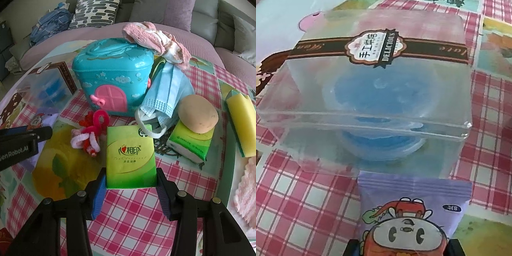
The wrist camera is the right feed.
1. Camera-to-point (359, 83) range?
4.2 in
2. what is distance of point (346, 113) to the camera
4.1 in
3. What's the distance to point (410, 250) from the camera position?
3.8 in
4. Point (260, 168) vs point (269, 1): is the first one nearer the camera? Return a boolean.
true
5. Point (441, 116): less than 2 in from camera? Return a boolean.
false
6. Estimate depth: point (450, 65).
4.3 in
7. What is the true 3D distance from point (269, 1) to point (441, 116)?
15.7 in
8. how far is it point (410, 250) to point (260, 168)
4.7 in
